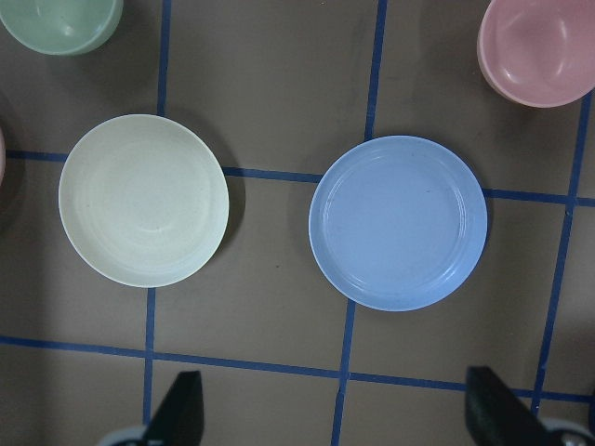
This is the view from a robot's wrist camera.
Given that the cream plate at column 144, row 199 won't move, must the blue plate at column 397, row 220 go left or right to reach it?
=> left
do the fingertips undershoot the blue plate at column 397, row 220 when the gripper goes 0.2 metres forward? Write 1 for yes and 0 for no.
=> 1
